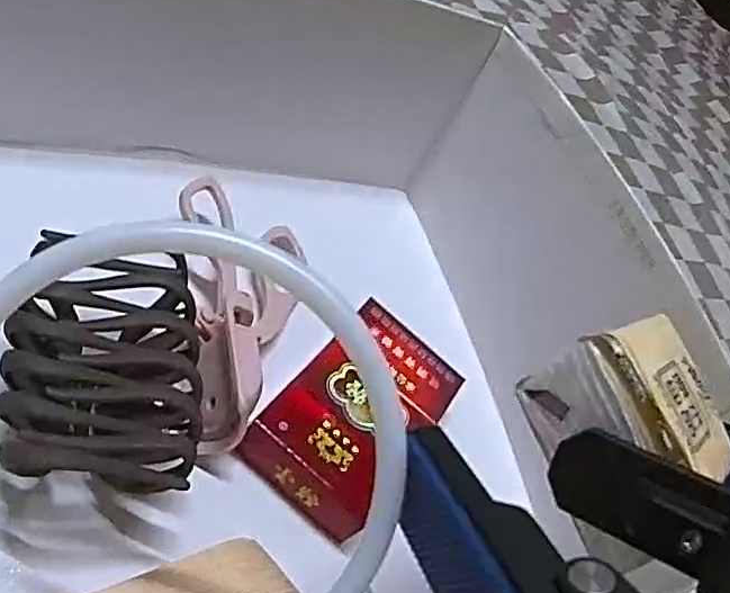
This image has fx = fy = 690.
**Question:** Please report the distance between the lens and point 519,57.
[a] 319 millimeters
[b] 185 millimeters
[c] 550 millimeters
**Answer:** [a] 319 millimeters

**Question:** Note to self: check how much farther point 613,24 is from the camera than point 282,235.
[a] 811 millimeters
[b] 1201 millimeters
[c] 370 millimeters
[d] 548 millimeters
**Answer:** [d] 548 millimeters

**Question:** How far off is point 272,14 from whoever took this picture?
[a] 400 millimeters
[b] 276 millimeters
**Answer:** [b] 276 millimeters

